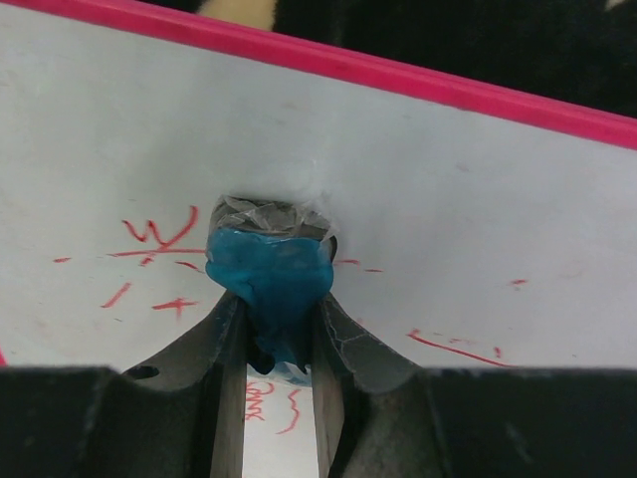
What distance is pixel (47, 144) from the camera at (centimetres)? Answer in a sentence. The range from the camera to pixel (47, 144) is 12.5 cm.
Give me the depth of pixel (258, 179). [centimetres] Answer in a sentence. The camera sees pixel (258, 179) at a depth of 12.1 cm.
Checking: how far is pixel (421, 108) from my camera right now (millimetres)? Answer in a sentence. The distance between the lens and pixel (421, 108) is 105 mm.
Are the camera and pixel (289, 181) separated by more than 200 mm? no
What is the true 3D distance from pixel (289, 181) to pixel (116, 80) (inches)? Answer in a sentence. The distance of pixel (289, 181) from pixel (116, 80) is about 2.0 in.
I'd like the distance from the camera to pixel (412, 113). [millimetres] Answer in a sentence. Seen from the camera, pixel (412, 113) lies at a depth of 106 mm.
